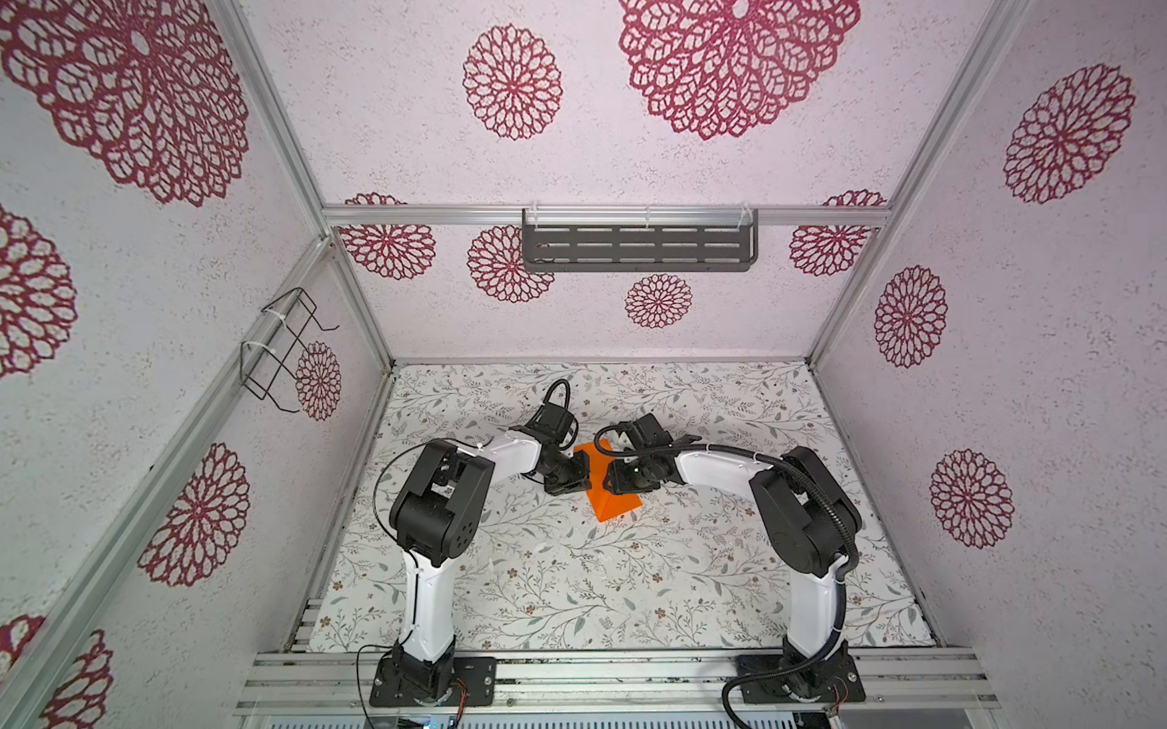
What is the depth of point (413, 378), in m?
1.21
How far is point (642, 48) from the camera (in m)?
0.74
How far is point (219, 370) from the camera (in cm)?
70.4
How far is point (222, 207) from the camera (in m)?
0.71
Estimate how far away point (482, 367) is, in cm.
122.5
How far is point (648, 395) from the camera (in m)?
1.17
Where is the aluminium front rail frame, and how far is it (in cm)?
(315, 681), 77.0 cm
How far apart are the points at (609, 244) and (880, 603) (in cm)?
87.3
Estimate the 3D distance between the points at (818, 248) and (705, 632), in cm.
85.9
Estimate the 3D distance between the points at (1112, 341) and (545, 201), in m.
0.91
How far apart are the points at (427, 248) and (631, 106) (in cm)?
51.9
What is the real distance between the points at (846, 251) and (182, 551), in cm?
136.1
